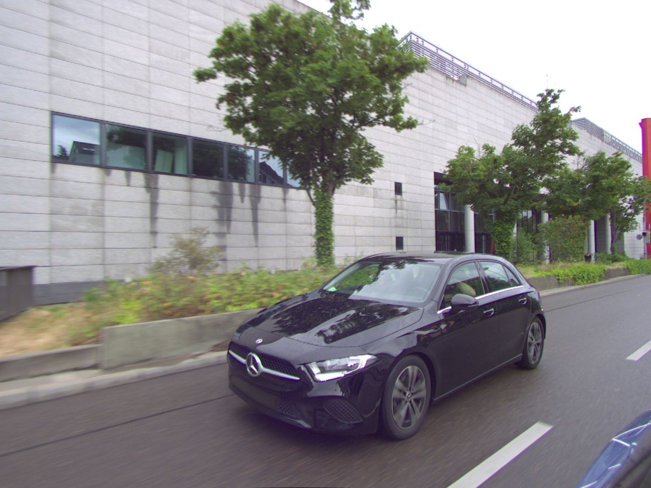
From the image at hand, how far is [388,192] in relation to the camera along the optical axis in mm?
22769

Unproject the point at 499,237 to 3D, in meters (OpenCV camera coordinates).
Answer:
(8.63, -0.32, 20.72)

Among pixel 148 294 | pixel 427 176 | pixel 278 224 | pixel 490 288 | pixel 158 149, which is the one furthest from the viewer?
pixel 427 176

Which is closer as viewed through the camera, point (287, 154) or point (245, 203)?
point (287, 154)

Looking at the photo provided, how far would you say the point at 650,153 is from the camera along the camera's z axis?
47.2 m

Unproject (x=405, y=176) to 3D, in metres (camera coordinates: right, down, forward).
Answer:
(4.65, -3.80, 23.92)

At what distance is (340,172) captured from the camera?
12445 mm

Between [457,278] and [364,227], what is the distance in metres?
16.9

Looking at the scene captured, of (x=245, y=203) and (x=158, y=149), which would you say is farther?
(x=245, y=203)

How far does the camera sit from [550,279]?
13.9m

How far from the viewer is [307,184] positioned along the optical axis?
13.0 metres

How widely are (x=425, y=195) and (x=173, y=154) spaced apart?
613 inches

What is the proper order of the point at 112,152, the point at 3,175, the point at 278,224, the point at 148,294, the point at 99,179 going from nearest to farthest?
1. the point at 148,294
2. the point at 3,175
3. the point at 99,179
4. the point at 112,152
5. the point at 278,224

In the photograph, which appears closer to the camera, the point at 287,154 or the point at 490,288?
the point at 490,288

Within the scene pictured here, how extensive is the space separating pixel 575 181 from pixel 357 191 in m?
16.5

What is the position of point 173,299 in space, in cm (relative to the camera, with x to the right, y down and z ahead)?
(-204, 71, 530)

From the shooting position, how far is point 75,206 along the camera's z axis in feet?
39.8

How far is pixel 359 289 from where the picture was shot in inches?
188

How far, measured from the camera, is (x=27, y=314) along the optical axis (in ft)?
24.2

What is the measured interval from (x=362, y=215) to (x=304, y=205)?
156 inches

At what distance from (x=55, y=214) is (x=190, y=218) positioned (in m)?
4.32

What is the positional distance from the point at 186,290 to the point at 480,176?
17.2m

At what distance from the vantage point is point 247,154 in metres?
17.2
